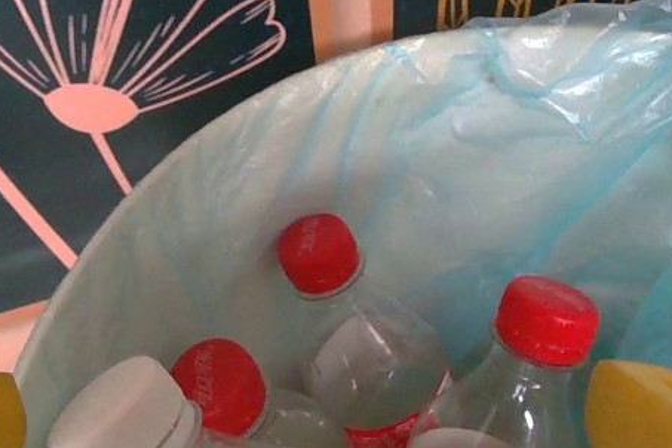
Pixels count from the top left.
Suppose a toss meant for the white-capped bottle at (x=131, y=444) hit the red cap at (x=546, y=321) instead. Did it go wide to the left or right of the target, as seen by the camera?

right

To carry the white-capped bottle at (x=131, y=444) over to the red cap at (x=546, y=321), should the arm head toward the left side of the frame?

no

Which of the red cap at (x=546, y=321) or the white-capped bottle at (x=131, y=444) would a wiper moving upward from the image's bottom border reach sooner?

the white-capped bottle

